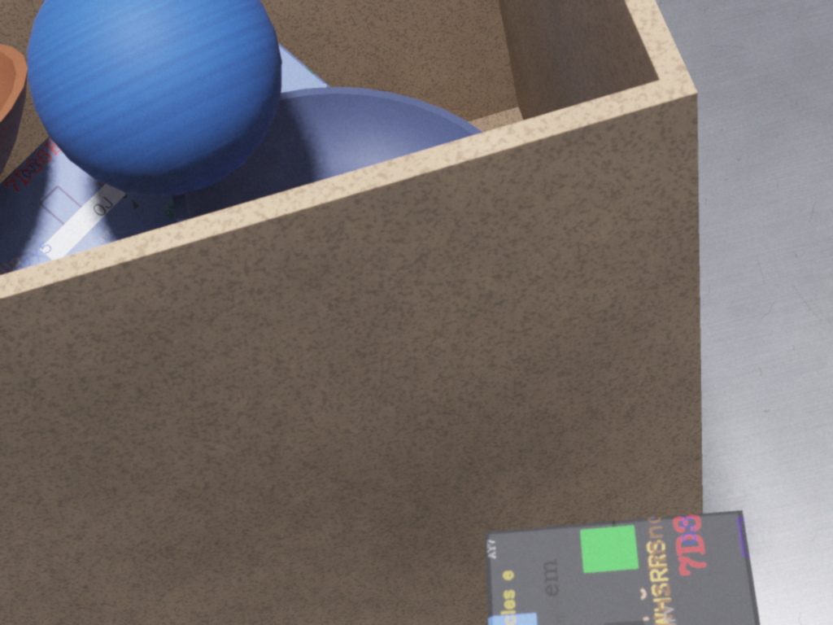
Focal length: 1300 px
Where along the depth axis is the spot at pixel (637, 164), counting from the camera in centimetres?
20.9 centimetres

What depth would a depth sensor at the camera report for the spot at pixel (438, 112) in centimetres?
34.4 centimetres

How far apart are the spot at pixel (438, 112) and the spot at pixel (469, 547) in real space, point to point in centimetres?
11.3 centimetres

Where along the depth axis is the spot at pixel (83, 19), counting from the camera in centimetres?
27.1 centimetres

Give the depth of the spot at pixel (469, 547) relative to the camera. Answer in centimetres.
31.8 centimetres

